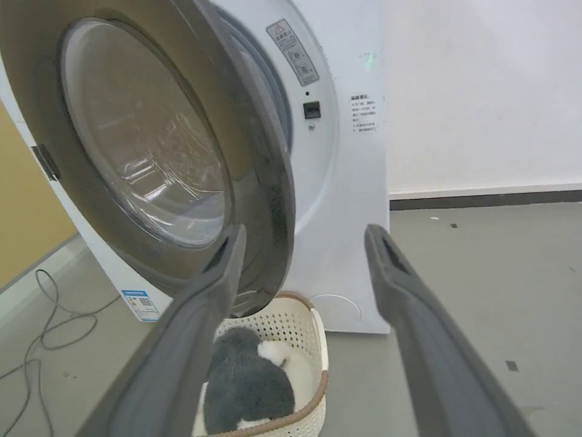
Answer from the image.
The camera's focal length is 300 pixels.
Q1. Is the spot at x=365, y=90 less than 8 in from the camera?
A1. No

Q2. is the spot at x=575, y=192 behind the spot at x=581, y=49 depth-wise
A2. Yes

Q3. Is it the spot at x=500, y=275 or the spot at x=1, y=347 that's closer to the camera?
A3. The spot at x=500, y=275

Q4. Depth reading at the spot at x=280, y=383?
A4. 19.0 in

